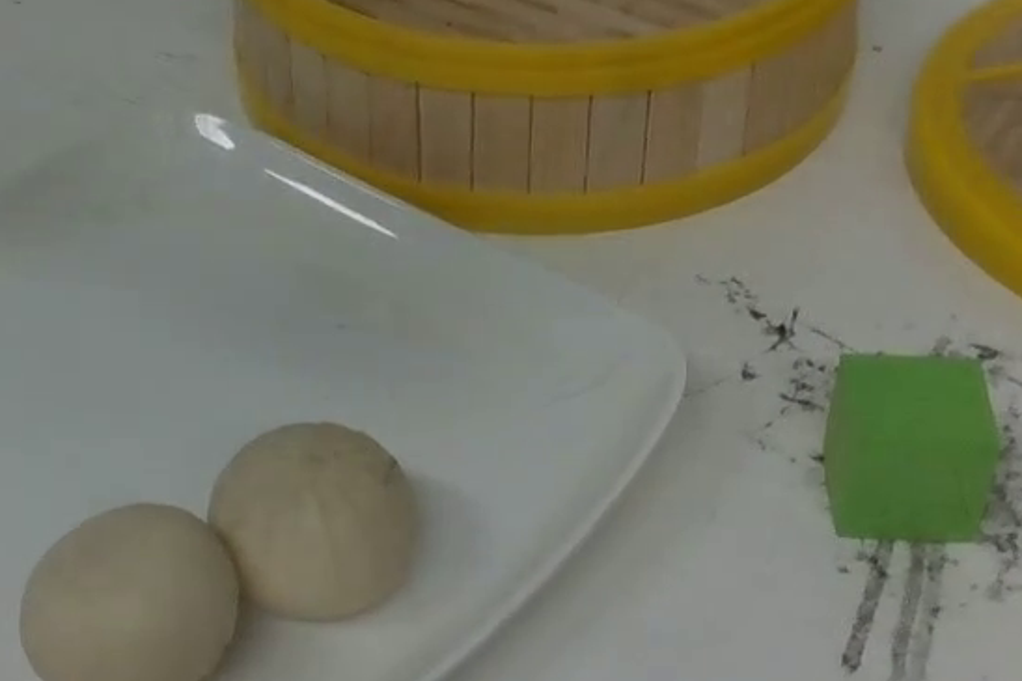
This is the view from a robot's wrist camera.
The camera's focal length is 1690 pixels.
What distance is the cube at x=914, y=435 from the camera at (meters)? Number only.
0.422
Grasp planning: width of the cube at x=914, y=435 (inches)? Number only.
1.7
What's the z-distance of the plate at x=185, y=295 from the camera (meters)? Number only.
0.529
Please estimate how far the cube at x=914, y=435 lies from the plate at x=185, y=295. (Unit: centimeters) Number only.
22.2
